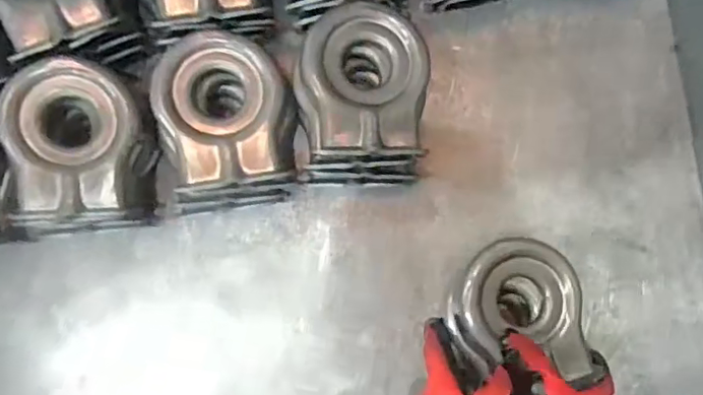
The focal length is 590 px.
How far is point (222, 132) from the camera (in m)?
0.45
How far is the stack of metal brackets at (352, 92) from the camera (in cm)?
48.7
